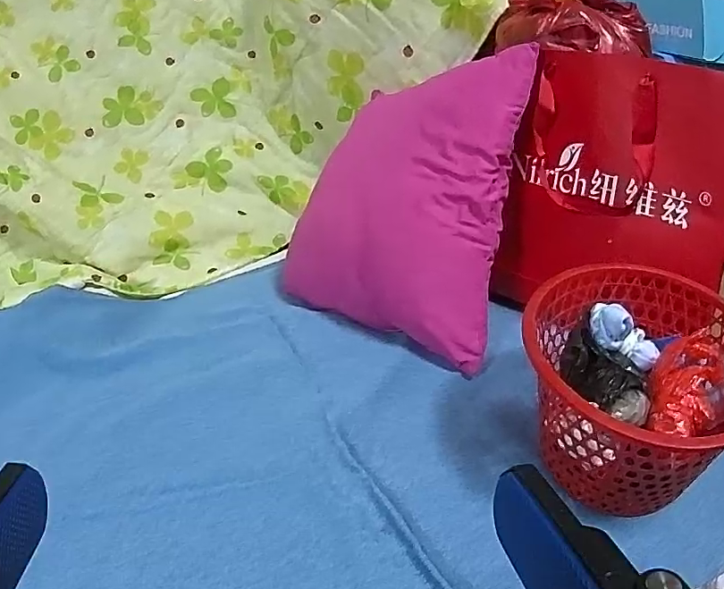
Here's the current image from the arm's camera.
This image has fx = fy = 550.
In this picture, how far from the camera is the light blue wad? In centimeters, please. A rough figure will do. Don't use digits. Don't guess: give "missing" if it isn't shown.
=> Forty centimetres.
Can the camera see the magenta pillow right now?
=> Yes.
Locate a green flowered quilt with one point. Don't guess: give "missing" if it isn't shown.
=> (177, 57)
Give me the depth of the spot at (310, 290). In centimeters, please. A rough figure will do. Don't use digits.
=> Seventy-eight centimetres.
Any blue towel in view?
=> Yes.
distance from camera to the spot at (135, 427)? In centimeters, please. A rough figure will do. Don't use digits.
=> Sixty centimetres.
